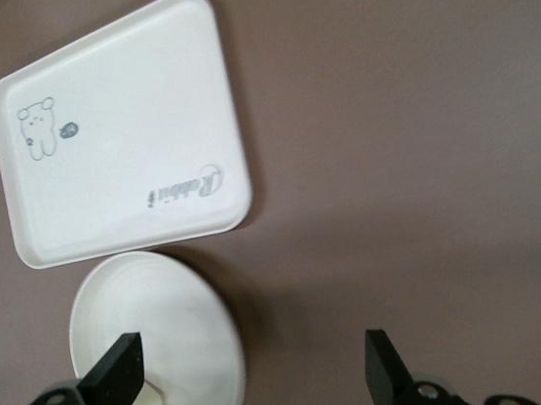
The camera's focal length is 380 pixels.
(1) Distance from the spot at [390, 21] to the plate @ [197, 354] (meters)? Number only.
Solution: 0.32
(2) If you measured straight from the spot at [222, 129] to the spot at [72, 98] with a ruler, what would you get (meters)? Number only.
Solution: 0.18
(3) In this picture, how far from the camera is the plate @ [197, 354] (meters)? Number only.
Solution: 0.34
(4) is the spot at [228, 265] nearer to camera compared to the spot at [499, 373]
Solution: no
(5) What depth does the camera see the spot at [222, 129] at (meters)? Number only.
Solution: 0.32
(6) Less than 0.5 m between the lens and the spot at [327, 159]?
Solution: yes
